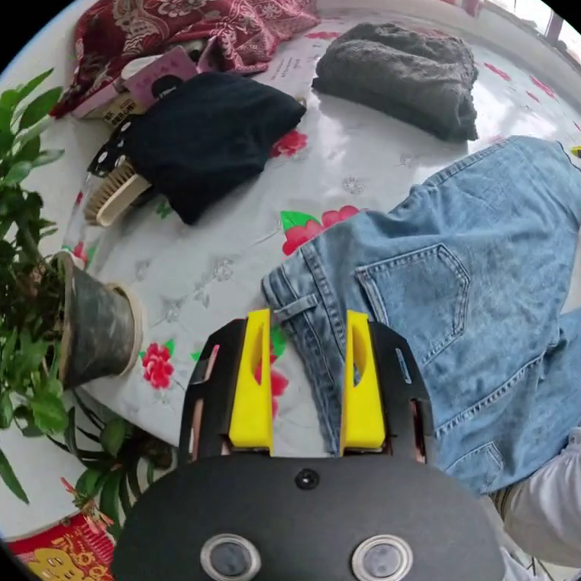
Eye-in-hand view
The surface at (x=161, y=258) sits 374 mm from the camera.
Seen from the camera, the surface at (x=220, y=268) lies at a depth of 337 mm.
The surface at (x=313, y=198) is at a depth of 325 mm.
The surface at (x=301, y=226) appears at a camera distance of 319 mm.
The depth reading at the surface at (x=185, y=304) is 341 mm.
